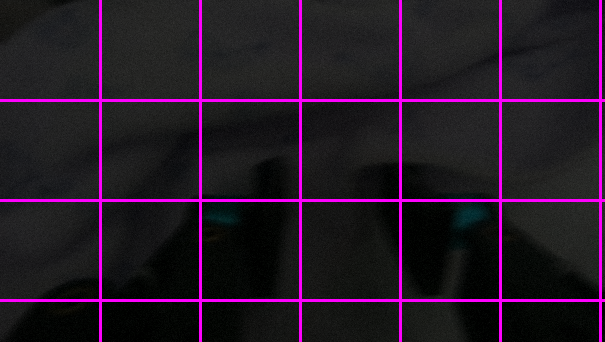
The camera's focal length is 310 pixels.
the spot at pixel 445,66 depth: 11 centimeters.
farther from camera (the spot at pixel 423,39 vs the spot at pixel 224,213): The spot at pixel 423,39.
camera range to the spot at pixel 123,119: 9 centimeters.
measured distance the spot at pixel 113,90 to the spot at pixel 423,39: 10 centimeters.
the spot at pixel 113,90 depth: 10 centimeters.
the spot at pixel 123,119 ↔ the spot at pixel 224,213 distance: 4 centimeters.
